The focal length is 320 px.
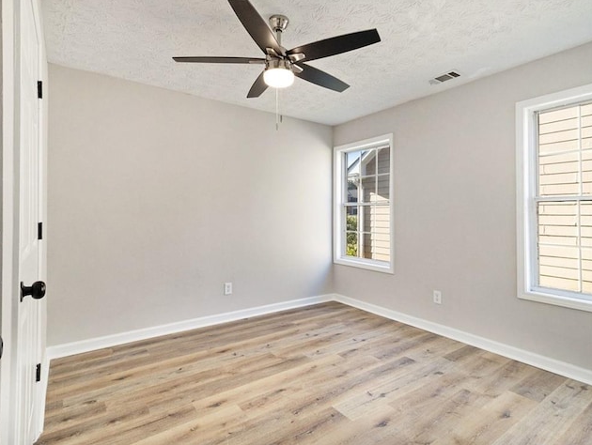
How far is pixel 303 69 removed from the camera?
2.21 metres

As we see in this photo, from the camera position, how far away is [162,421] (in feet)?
6.51

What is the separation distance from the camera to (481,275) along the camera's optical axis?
314 cm

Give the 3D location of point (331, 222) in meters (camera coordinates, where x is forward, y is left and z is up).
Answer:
(4.81, -0.53, 0.01)

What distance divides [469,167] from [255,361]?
280 cm

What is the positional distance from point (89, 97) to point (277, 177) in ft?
7.15

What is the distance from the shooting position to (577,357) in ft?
8.32

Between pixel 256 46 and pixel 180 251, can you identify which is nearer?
pixel 256 46

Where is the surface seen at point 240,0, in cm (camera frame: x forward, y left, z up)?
(151, 27, 106)

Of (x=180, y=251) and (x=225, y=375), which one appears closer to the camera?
(x=225, y=375)

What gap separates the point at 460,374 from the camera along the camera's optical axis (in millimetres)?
2592

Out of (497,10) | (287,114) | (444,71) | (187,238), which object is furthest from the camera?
(287,114)

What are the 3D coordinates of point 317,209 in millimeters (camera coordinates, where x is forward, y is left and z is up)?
(4622, -306, 184)

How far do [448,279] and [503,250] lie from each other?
2.06 ft

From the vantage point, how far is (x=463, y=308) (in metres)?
3.27

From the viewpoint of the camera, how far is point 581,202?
8.62 feet

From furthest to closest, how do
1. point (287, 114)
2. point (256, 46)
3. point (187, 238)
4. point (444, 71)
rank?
point (287, 114) > point (187, 238) > point (444, 71) > point (256, 46)

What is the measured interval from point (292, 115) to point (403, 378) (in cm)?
333

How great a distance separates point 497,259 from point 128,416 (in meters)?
3.27

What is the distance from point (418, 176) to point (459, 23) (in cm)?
172

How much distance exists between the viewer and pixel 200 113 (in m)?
3.60

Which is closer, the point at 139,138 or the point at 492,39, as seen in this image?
the point at 492,39

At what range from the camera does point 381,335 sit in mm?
3401
